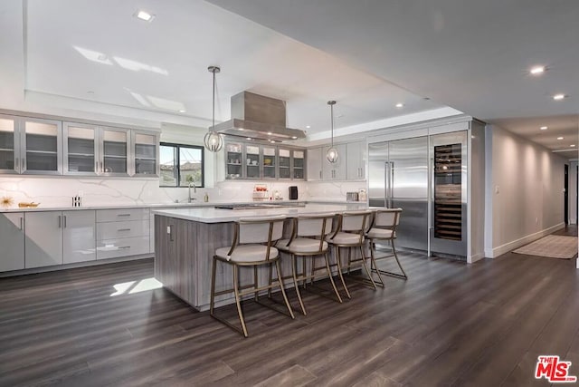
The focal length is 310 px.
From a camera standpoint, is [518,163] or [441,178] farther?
[518,163]

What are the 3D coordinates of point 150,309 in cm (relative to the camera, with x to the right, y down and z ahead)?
(-134, 112, 303)

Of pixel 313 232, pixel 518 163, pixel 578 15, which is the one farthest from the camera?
pixel 518 163

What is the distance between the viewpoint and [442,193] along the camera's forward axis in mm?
5367

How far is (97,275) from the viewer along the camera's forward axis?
4.32m

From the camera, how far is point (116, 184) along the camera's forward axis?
554 centimetres

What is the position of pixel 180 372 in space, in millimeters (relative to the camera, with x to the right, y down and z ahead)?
(-690, 1129, 1988)

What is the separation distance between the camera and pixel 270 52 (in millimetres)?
3098

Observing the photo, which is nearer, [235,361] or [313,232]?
[235,361]

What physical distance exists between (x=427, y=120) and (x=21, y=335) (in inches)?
228

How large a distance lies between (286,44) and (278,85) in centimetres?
107

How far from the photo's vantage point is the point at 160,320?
278 centimetres

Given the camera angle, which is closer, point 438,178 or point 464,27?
point 464,27

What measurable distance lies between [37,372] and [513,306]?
3968 millimetres

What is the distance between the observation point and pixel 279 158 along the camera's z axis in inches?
308

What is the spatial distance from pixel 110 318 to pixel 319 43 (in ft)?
9.77

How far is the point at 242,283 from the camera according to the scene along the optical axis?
316cm

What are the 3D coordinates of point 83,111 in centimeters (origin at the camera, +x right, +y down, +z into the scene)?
(-323, -128, 493)

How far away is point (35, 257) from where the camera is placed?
14.4 feet

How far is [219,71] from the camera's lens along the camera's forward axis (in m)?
3.55

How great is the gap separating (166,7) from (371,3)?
1.50m

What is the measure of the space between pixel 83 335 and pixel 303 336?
1.75 meters

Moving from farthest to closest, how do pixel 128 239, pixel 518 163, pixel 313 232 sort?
pixel 518 163, pixel 128 239, pixel 313 232
